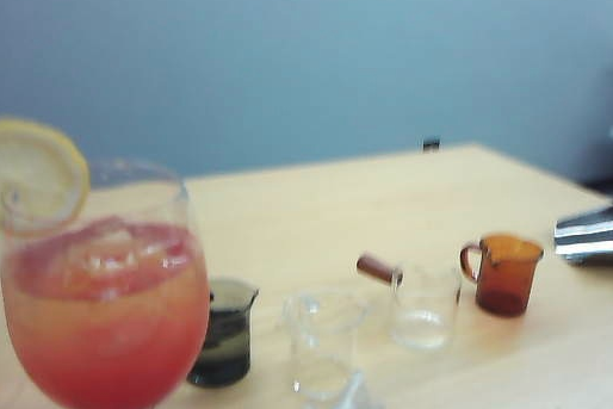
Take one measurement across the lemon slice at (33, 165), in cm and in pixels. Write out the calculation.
Physical size ≈ 4.0 cm
Endpoints: (33, 123), (33, 227)
Size in the image = 227 − 123 = 104 px
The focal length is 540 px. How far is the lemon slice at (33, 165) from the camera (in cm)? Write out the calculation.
Depth = focal length × physical size ÷ size in the image = 540 × 4.0 ÷ 104 = 20.8 cm
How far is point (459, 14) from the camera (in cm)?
224.6
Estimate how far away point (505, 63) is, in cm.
248.0
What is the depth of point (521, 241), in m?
0.533
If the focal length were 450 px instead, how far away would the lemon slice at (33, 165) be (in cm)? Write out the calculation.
Depth = focal length × physical size ÷ size in the image = 450 × 4.0 ÷ 104 = 17.3 cm
